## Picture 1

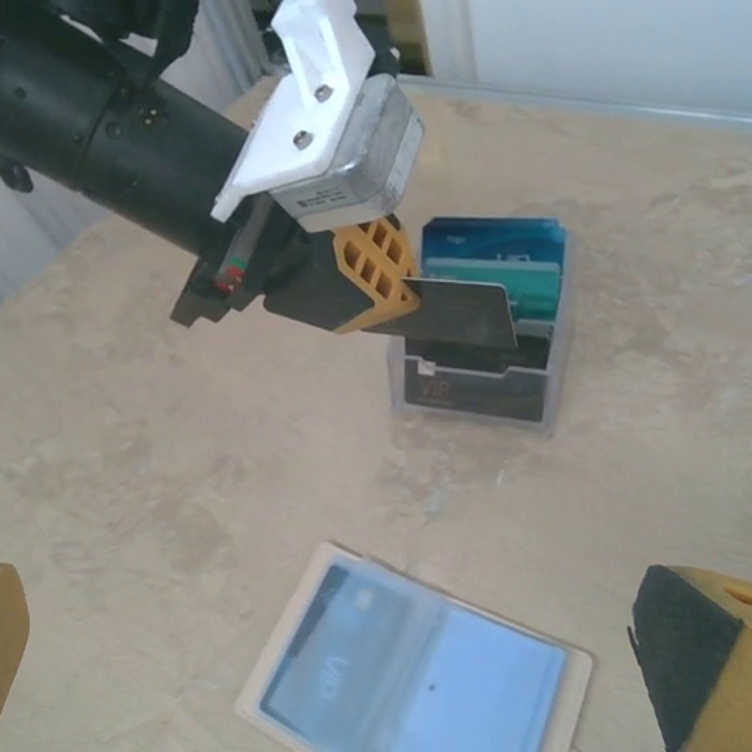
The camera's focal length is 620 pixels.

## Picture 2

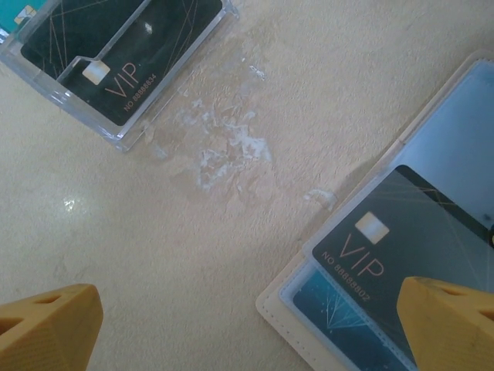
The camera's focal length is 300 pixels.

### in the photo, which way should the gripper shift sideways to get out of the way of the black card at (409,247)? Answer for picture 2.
left

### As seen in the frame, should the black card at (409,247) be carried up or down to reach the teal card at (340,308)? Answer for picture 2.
down

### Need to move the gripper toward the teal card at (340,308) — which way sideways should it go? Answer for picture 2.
right

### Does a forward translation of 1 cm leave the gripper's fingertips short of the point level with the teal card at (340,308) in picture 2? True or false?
true

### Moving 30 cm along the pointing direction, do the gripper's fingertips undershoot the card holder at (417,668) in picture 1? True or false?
false

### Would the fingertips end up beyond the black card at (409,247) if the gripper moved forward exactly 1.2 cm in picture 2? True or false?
false

